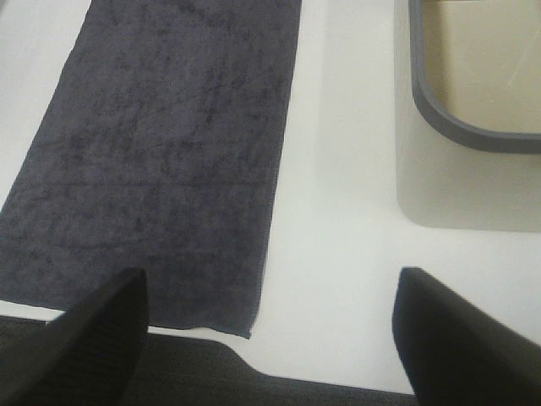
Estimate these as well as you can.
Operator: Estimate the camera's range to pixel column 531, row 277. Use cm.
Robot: 40.7
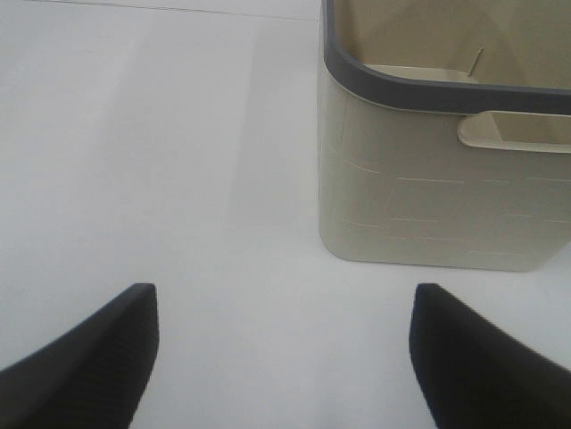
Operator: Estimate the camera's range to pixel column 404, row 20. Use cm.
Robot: 54.8
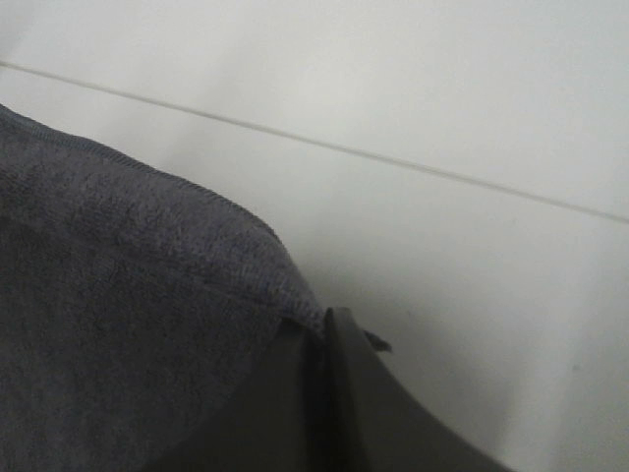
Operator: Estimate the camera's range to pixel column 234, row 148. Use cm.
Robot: 35.6
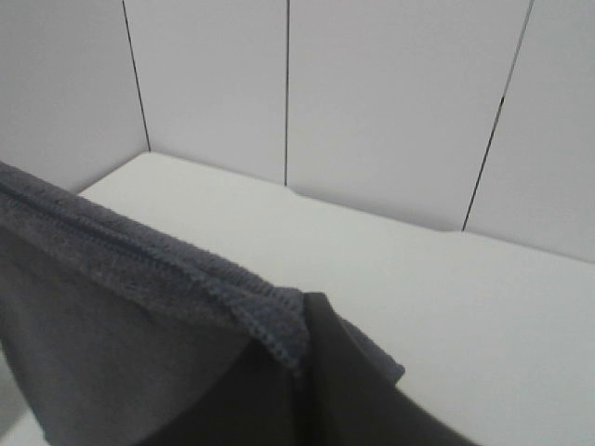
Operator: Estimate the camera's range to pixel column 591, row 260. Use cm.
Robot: 87.4
